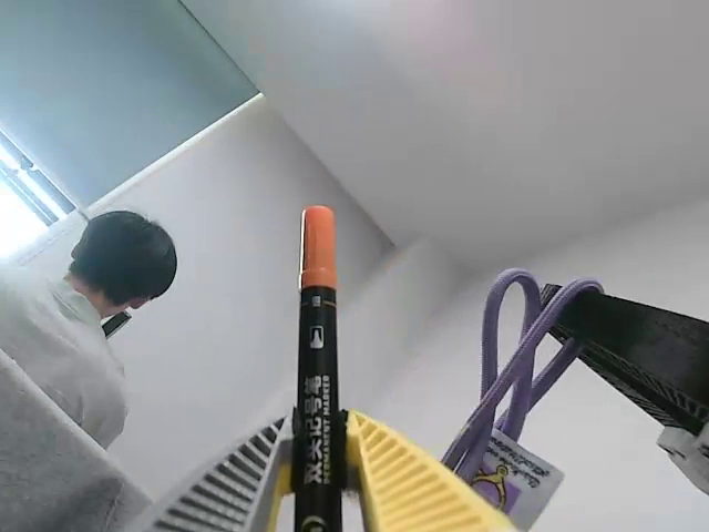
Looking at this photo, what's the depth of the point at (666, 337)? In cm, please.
14.7 cm
